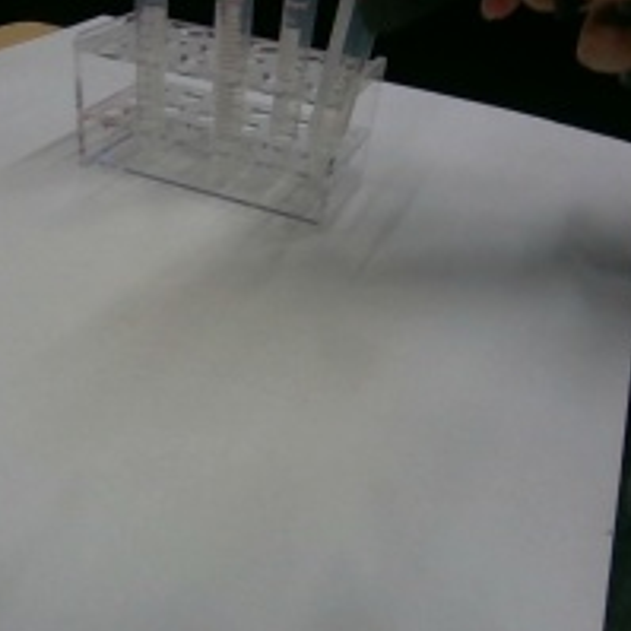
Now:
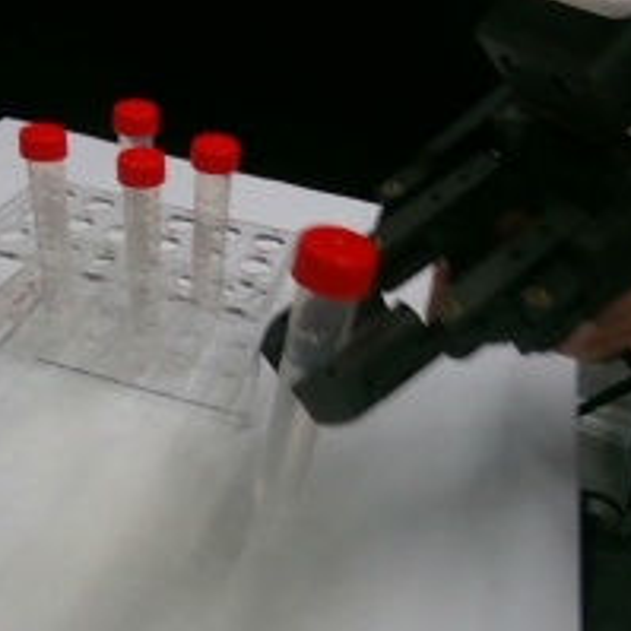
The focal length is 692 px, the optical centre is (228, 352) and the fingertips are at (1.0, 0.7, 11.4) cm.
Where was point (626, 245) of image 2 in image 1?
out of view
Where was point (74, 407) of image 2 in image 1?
[155, 211]
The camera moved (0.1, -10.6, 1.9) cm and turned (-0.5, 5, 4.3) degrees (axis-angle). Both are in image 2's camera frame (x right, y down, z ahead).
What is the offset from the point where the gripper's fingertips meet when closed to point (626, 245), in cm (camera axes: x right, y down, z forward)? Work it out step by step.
Same point in image 1: out of view, so can't triangulate
Depth by eye ≈ 17.6 cm
Right of the camera = (x - centre x) * depth / focal length = (626 - 228) * 17.6 / 692 = 10.1 cm
Down from the camera = (y - centre y) * depth / focal length = (245 - 352) * 17.6 / 692 = -2.7 cm
Offset = (right, down, depth) - fingertips = (10.1, -2.7, 17.6) - (1.0, 0.7, 11.4) = (9.1, -3.4, 6.2) cm
Would closing now pinch that exact spot? no
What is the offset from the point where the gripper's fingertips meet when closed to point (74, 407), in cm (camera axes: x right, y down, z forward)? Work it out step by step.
Same point in image 1: (155, 211)
Lens distortion: small
With the camera's turn undone = (155, 211) rotated by (0.5, -5, -4.3) degrees = (82, 211)
Parallax in y = 211 - 407 = -196 px
Pixels from centre = 211 - 352 = -141 px
Depth = (focal length * move down - pixels from centre * move ahead) / parallax = (692 * (-10.6) - (-141) * 1.9) / (-196) = (-7335.2 - (-267.9)) / (-196) = -7067.3 / (-196) = 36.1 cm
Right of the camera = (x - centre x) * depth / focal length = (74 - 228) * 36.1 / 692 = -8.0 cm
Down from the camera = (y - centre y) * depth / focal length = (407 - 352) * 36.1 / 692 = 2.9 cm
Offset = (right, down, depth) - fingertips = (-8.0, 2.9, 36.1) - (1.0, 0.7, 11.4) = (-9.0, 2.2, 24.7) cm
Would closing now pinch that exact spot? no
